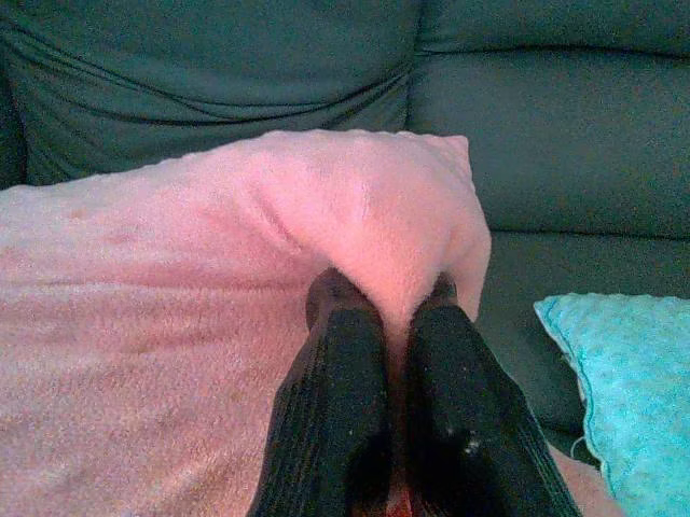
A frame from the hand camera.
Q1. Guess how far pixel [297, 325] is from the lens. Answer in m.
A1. 0.11

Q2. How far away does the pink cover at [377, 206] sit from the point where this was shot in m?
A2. 0.09

